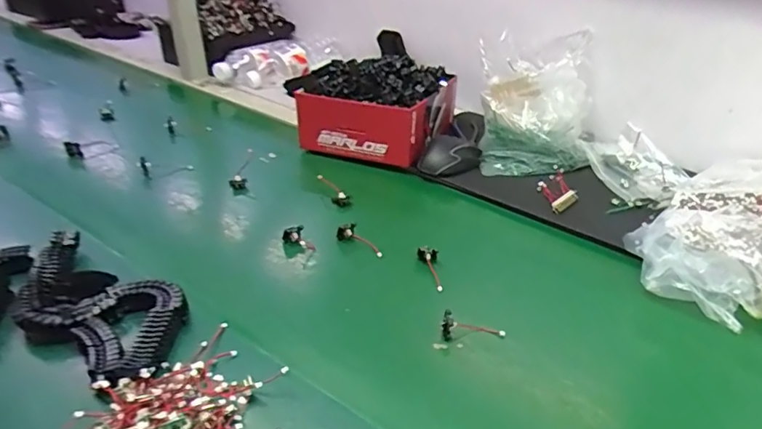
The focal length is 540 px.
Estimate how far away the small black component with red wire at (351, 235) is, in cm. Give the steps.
Edge pixels: (336, 233), (382, 253)
Actual size ≈ 6.0 cm
Apparent size = √((382 - 336)² + (253 - 233)²) = 50 px
Distance = focal length · actual size / apparent size = 540 · 6.0 / 50 = 64.8 cm
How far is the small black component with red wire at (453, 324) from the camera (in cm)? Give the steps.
Edge pixels: (443, 312), (505, 336)
Actual size ≈ 6.4 cm
Apparent size = √((505 - 443)² + (336 - 312)²) = 66 px
Distance = focal length · actual size / apparent size = 540 · 6.4 / 66 = 52.4 cm
